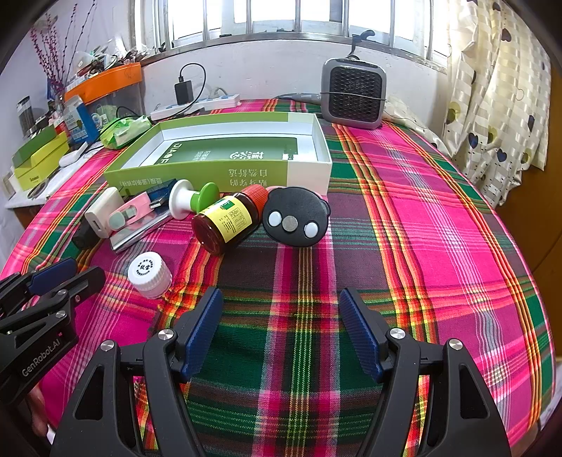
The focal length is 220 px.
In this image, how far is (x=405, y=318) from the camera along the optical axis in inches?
4.31

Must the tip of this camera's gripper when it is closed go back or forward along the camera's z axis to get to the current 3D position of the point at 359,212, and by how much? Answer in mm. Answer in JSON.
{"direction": "forward", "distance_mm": 50}

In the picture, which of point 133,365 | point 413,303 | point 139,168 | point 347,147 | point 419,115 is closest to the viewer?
point 133,365

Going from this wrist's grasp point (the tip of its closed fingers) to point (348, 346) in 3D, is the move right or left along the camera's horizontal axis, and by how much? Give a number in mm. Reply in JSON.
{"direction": "right", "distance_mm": 36}

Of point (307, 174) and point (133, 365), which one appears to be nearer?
point (133, 365)

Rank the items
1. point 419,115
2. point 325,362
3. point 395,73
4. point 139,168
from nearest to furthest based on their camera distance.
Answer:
point 325,362 → point 139,168 → point 395,73 → point 419,115

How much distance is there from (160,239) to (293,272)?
0.360 ft

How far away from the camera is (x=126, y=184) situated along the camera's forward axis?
188 millimetres

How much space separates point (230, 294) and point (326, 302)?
58 millimetres

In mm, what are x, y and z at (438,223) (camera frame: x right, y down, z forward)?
(156, -12, 170)

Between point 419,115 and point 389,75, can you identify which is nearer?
point 389,75

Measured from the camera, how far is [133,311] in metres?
0.113

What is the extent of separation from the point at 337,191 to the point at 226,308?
5.77 inches

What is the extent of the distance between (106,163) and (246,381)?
0.424 m

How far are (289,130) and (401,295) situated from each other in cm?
25.9

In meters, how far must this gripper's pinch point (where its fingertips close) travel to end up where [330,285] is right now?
0.031

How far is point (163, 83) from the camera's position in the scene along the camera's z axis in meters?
0.516

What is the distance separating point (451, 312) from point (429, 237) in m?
0.072

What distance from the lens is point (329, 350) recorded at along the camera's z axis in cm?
10.1

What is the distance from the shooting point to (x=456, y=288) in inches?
4.72

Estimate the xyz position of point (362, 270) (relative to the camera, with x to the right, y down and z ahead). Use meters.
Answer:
(0.056, 0.023, 0.137)

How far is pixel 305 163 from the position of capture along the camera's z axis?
0.172 m

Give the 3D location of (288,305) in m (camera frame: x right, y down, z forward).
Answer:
(0.005, 0.040, 0.121)

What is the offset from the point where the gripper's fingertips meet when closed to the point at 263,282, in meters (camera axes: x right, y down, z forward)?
(-0.011, -0.007, 0.003)

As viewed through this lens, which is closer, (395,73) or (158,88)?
(395,73)

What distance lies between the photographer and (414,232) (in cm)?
16.1

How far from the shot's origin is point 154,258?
0.122 metres
